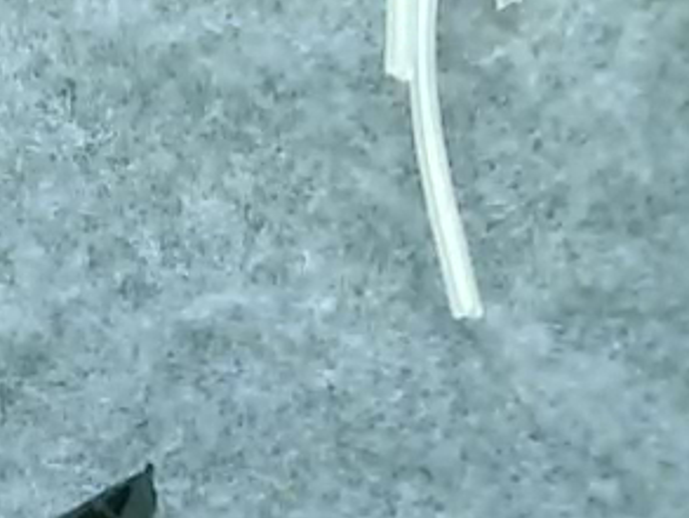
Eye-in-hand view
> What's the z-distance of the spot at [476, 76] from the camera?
Looking through the camera, the spot at [476, 76] is about 14.0 centimeters away.
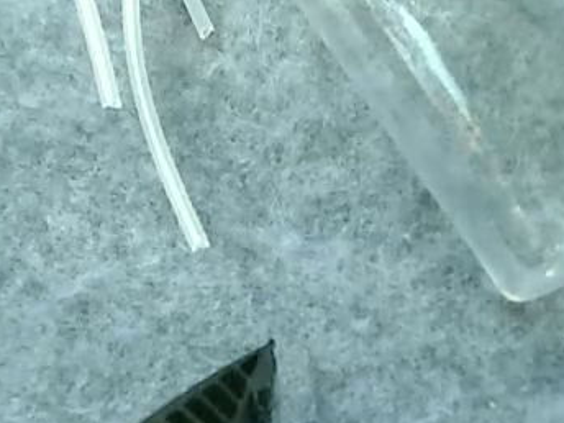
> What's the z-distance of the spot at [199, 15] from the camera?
Looking through the camera, the spot at [199, 15] is about 14.3 centimeters away.
